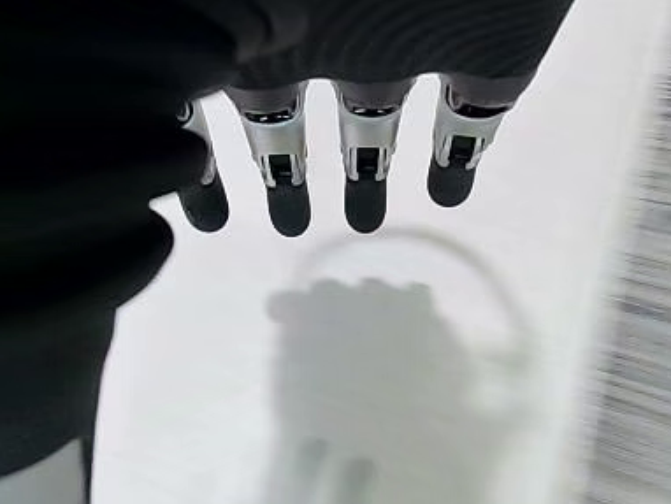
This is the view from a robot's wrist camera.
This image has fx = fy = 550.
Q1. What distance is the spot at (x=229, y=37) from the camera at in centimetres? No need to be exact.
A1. 7 cm

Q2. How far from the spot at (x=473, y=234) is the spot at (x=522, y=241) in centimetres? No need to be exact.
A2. 2 cm

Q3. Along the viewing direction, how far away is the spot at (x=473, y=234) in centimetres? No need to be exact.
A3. 27 cm

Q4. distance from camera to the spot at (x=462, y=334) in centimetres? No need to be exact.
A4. 26 cm

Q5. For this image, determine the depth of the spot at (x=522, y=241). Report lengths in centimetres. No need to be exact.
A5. 27 cm

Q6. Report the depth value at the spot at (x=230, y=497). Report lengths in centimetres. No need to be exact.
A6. 26 cm

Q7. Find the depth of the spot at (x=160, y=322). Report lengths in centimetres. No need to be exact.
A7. 29 cm

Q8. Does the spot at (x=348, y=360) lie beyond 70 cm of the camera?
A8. No

